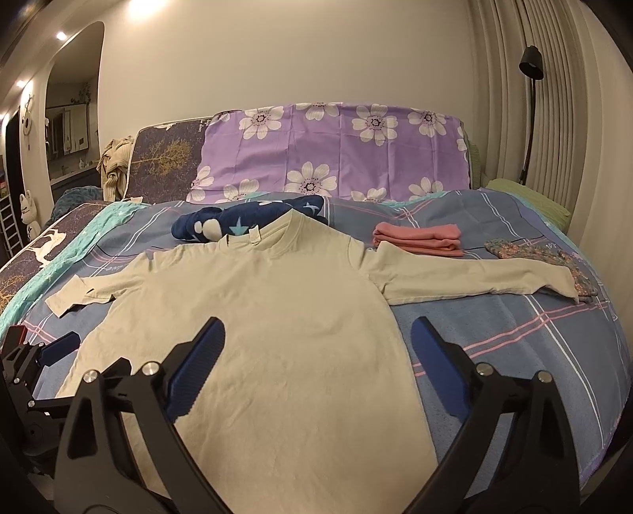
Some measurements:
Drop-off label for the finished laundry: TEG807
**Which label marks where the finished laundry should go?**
TEG807

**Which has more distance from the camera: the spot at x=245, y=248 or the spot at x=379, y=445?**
The spot at x=245, y=248.

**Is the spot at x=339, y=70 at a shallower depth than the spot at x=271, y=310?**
No.

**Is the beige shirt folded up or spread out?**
The beige shirt is spread out flat on the bed.

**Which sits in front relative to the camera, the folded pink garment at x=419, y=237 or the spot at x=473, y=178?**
The folded pink garment at x=419, y=237.

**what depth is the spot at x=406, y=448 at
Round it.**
15cm.

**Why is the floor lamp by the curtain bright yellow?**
The lamp by the curtain is actually black, not yellow.

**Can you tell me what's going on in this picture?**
A beige long-sleeved shirt is laid out on a bed with a blue striped cover, with other folded cloth items and a purple floral fabric behind it, and black gripper jaws in the foreground.

